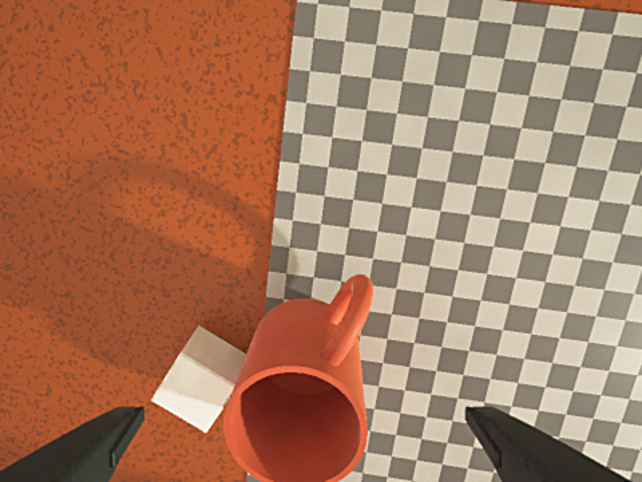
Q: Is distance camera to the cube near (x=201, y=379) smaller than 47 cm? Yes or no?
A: Yes.
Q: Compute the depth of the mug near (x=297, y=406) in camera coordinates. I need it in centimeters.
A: 27.6
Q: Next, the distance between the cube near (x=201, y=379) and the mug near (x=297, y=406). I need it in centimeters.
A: 6.1
